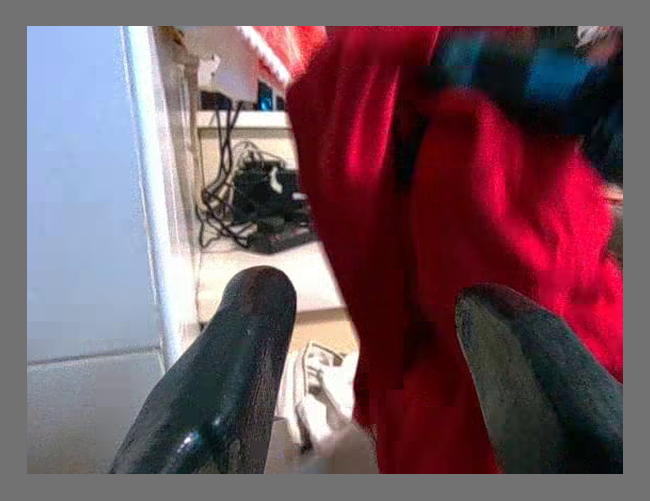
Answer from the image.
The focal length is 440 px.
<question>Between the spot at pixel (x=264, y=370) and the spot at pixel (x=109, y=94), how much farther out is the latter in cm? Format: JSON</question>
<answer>{"value_cm": 17.6}</answer>
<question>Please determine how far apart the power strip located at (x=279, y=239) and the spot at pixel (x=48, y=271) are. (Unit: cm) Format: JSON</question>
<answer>{"value_cm": 49.4}</answer>
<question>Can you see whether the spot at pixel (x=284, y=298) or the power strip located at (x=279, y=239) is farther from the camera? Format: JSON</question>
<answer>{"value": "power strip located at (x=279, y=239)"}</answer>
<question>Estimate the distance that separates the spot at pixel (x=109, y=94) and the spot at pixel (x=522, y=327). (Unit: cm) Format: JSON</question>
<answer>{"value_cm": 25.2}</answer>
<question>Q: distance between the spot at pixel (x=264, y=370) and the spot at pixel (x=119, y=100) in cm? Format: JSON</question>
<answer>{"value_cm": 23.2}</answer>
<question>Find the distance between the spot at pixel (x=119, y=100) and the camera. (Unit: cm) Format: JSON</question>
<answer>{"value_cm": 24.9}</answer>
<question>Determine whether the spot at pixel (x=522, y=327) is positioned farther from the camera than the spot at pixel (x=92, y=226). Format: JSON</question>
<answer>{"value": false}</answer>
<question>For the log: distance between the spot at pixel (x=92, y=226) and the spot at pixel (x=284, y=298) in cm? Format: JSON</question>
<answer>{"value_cm": 22.0}</answer>
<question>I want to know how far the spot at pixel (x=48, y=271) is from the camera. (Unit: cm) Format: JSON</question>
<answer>{"value_cm": 26.8}</answer>
